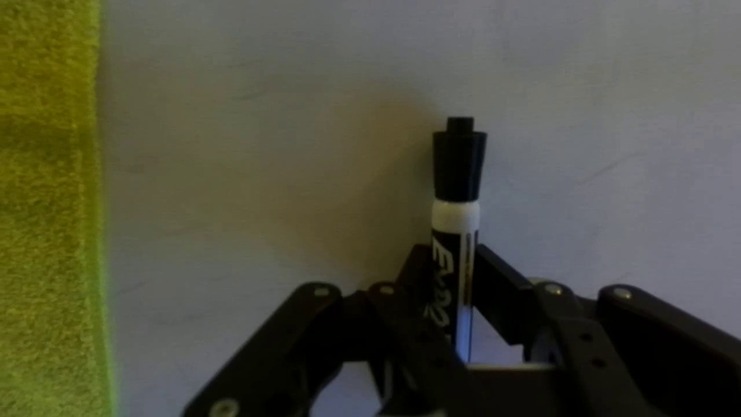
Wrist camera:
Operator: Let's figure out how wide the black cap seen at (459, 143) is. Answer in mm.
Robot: Approx. 16 mm
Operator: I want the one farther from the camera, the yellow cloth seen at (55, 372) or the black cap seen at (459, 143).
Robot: The yellow cloth
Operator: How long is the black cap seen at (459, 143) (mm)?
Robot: Approx. 28 mm
